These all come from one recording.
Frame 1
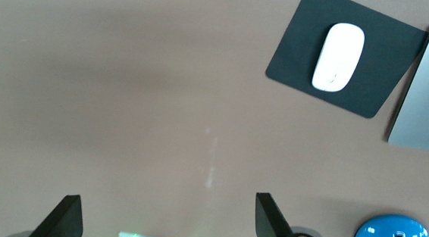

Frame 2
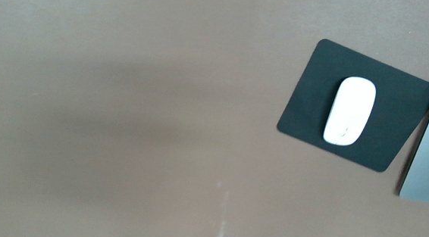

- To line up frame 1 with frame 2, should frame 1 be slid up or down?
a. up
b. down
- b.
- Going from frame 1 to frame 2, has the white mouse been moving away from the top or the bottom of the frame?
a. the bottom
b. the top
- b.
